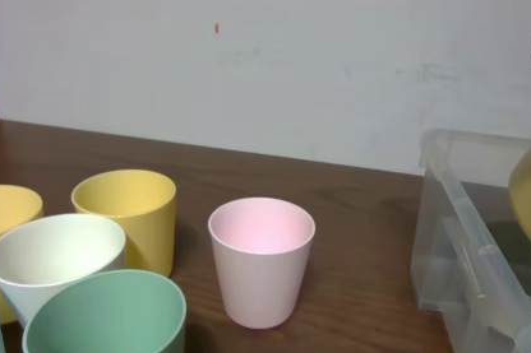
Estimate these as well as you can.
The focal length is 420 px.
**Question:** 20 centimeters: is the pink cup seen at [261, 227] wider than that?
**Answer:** no

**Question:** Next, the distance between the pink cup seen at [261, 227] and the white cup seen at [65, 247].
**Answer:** approx. 14.2 centimeters

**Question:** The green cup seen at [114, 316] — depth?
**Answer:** approx. 25.4 centimeters

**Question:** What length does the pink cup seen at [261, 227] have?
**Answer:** approx. 10.1 centimeters

